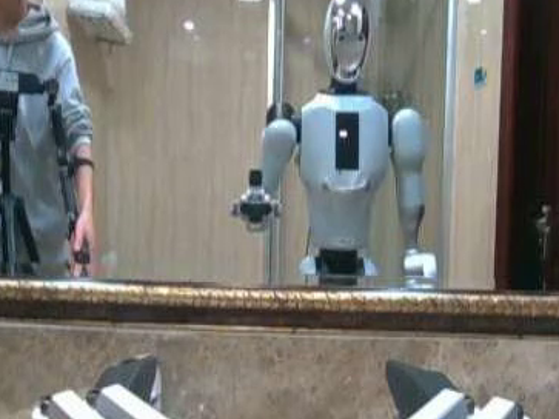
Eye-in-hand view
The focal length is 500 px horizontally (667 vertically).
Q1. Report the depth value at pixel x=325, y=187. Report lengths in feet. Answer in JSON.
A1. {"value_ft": 2.4}

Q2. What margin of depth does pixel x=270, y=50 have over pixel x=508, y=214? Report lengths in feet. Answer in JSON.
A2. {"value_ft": 3.9}

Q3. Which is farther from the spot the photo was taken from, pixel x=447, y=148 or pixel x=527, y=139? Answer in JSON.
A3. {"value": "pixel x=447, y=148"}

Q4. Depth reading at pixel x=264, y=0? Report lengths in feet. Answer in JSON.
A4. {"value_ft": 10.3}

